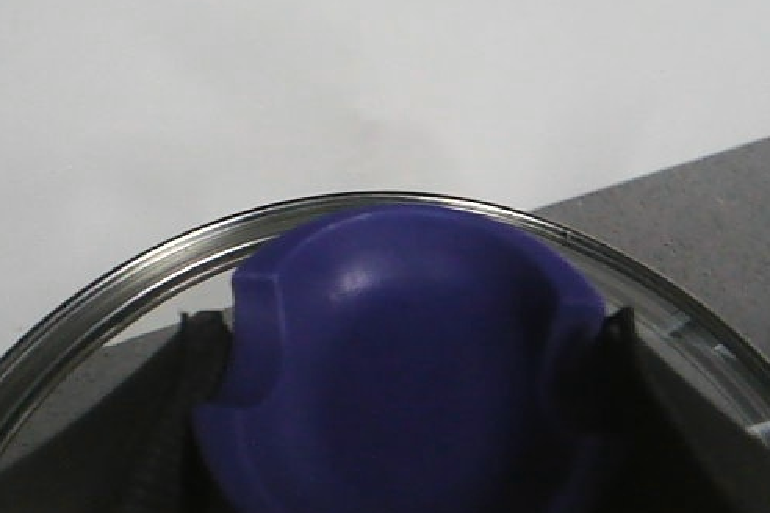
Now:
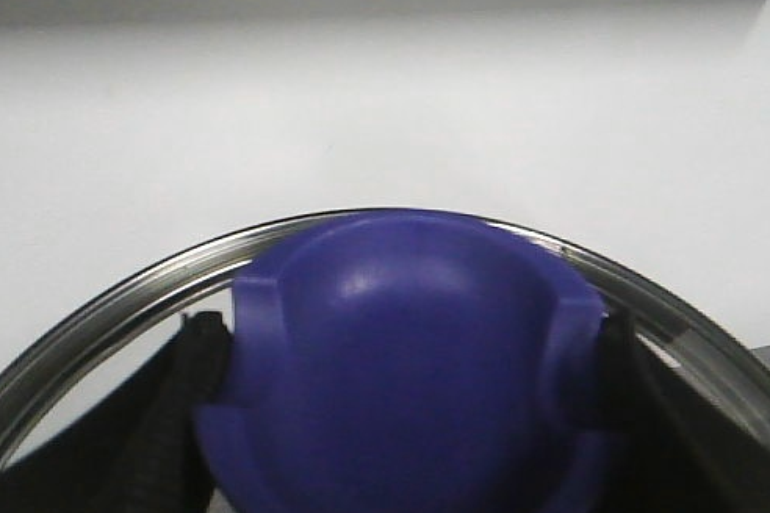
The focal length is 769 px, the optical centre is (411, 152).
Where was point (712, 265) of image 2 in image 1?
[507, 121]
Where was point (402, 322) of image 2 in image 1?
moved
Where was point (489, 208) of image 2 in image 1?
[248, 78]
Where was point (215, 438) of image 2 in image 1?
on the gripper
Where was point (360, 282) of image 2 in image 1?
moved
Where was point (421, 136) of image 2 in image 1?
out of view
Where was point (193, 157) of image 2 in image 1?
out of view
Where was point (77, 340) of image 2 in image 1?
moved
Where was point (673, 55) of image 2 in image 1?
out of view
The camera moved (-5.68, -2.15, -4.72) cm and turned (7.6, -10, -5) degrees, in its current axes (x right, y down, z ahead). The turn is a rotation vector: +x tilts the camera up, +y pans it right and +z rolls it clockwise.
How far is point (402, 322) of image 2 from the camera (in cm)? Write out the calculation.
In image 1: it moved, so can't triangulate
Depth by eye ≈ 12.5 cm
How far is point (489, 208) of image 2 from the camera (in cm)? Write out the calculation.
In image 1: (248, 78)
Lens distortion: small
Corrected for the turn = (248, 78) rotated by (-7.6, 10, 5) degrees = (387, 173)
Shift in x = 387 - 489 = -102 px
Pixels from centre = 387 - 411 = -24 px
Depth = (focal length × move right - pixels from centre × move ahead) / shift = (769 × (-5.68) - (-24) × (-4.72)) / (-102) = (-4367.92 - 113.28) / (-102) = -4481.2 / (-102) = 43.9 cm
